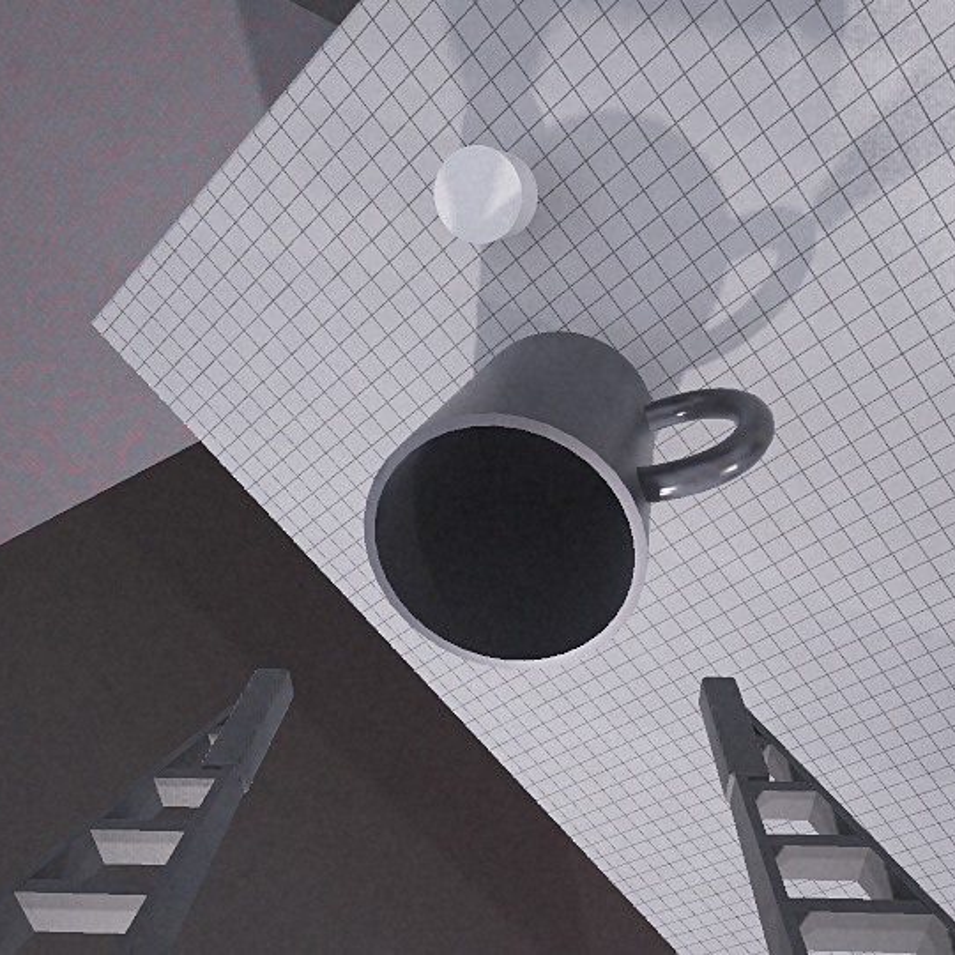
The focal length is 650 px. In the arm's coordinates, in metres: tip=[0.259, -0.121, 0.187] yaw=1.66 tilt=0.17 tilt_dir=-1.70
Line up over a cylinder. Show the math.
Cylinder: at (485, 193)
Going straight down, the gripper lands at: (577, 451)
Offset right in the picture ≈ -0.029 m
Offset up in the picture ≈ 0.092 m
Picture right, in the arm's axes = (cos(yaw), sin(yaw)) = (cos(1.66), sin(1.66)) = (-0.089, 0.996)
Picture up, in the arm's axes = (-sin(yaw), cos(yaw)) = (-0.996, -0.089)
Move = offset right * picture right + offset up * picture up = -0.029 * (-0.089, 0.996) + 0.092 * (-0.996, -0.089) = (-0.089, -0.037) m
Target = tip + move = (0.259, -0.121) + (-0.089, -0.037) = (0.170, -0.158) m
Distance to move = sqrt((-0.089)^2 + (-0.037)^2) = 0.096 m
Lined up already (within 0.02 m)? 0.096 >= 0.02, so no
